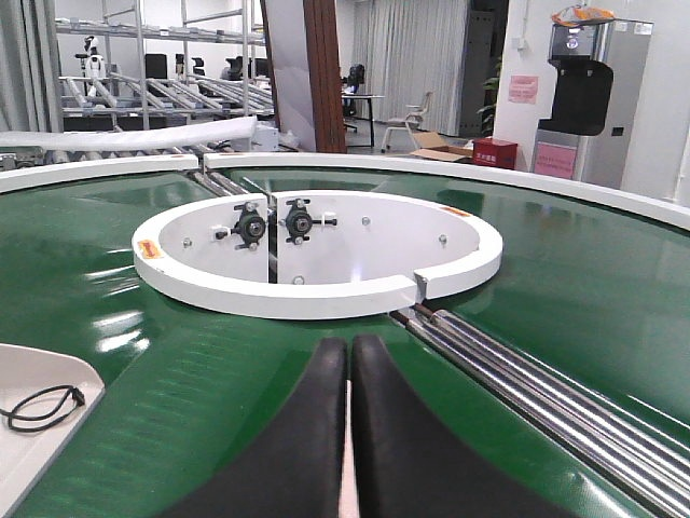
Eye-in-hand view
Operator: Where along the depth axis is the surface at (539, 192), counting from the camera? Report lengths in centimeters.
Robot: 149.7
Operator: Who's closer to the camera, the surface at (278, 202) or the surface at (578, 343)?
Robot: surface at (578, 343)
Operator: Is the surface at (99, 463) nearer the camera than the surface at (411, 294), or is it the reverse?
Robot: surface at (99, 463)
Operator: Compared with the surface at (223, 438), is the surface at (321, 395) closer to the camera? Write 1 for yes and 0 for no.
Robot: 1
